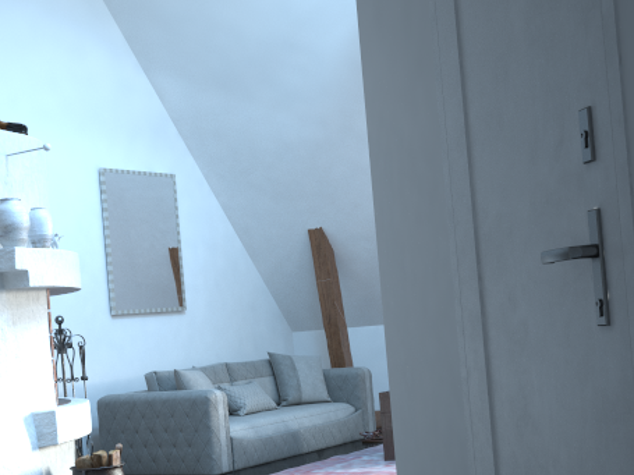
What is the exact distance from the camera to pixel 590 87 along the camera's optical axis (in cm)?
230

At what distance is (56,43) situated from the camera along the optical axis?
31.7 ft

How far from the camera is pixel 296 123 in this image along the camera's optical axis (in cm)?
1035

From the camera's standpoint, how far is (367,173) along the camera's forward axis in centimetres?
1044

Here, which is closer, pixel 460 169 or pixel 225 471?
pixel 460 169

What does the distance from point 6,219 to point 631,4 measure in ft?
17.2

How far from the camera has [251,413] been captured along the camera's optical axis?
9770mm

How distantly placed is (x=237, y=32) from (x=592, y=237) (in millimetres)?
7900

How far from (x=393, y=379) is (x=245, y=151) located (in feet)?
23.6

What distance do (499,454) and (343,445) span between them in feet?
24.2

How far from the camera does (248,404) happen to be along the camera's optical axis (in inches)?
383

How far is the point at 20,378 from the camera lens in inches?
275

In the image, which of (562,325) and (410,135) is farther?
(410,135)

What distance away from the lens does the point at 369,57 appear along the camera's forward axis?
12.2 feet

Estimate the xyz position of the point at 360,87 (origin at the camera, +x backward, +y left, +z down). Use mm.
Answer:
(-9885, -335, -1182)

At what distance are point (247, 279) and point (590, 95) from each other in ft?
30.6

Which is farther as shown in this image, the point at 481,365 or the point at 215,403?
the point at 215,403

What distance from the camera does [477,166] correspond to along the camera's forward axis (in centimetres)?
292

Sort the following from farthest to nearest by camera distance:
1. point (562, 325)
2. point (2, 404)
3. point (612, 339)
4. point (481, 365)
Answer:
point (2, 404)
point (481, 365)
point (562, 325)
point (612, 339)

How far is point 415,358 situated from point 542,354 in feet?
2.95

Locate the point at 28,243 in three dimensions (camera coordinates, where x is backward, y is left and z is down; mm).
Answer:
(-7288, 1719, 32)

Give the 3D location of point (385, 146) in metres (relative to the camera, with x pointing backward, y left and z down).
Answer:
(-3.64, -0.20, -0.26)

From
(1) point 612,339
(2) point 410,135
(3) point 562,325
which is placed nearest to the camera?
(1) point 612,339
